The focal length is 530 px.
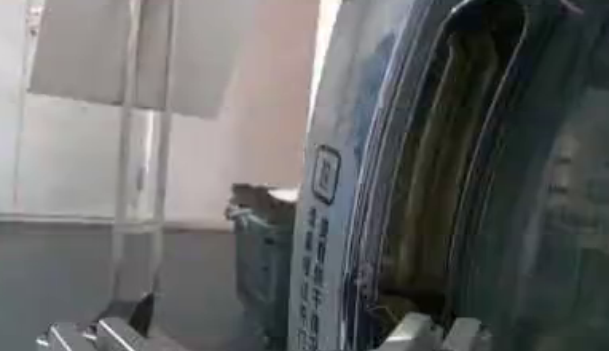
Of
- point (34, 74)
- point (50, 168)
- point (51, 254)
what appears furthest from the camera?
point (50, 168)

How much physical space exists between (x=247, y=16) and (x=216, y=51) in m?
0.153

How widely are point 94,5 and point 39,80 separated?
9.56 inches

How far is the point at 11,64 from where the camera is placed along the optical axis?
3094mm

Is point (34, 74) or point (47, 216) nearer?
point (34, 74)

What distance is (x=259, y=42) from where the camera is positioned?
3.513 meters

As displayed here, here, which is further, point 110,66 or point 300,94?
point 300,94

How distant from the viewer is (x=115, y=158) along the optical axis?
134.82 inches

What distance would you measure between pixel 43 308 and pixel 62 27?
97.9cm

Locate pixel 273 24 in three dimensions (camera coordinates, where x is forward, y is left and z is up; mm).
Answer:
(3539, 216, 1004)

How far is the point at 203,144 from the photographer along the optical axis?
11.297ft

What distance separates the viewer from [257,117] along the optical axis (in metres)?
3.561

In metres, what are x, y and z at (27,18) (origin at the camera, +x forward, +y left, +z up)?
(3.113, 1.734, 0.989)

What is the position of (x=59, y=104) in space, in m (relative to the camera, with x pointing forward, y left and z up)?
(3.236, 1.581, 0.460)

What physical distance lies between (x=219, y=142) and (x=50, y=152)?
110.3 cm

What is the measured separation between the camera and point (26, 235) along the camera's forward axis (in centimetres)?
280.9

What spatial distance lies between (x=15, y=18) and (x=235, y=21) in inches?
86.43

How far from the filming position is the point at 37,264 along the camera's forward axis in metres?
2.257

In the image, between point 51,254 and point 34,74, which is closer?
point 34,74

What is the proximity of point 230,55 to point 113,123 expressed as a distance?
200.6cm

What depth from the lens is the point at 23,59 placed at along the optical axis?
3.118m

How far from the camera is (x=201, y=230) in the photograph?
11.667 ft

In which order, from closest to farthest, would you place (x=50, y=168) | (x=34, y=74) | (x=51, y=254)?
(x=34, y=74) < (x=51, y=254) < (x=50, y=168)
